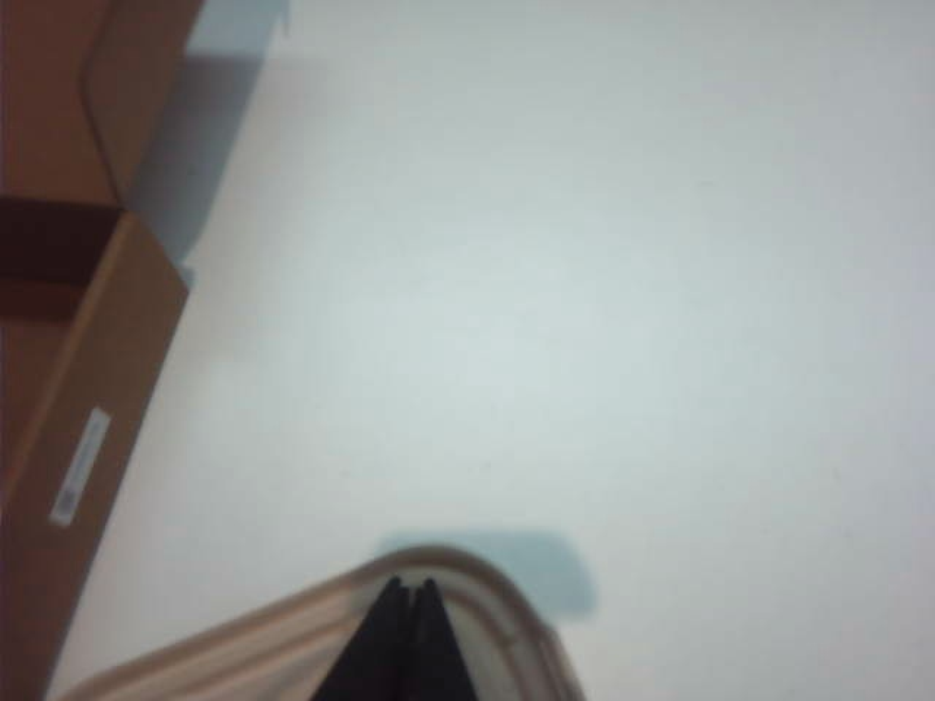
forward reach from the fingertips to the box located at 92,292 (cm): 16
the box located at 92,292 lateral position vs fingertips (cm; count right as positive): -14
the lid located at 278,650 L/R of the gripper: left
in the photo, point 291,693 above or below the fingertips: below
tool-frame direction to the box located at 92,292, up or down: down
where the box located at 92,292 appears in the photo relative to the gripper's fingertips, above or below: above
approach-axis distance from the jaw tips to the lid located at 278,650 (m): 0.09
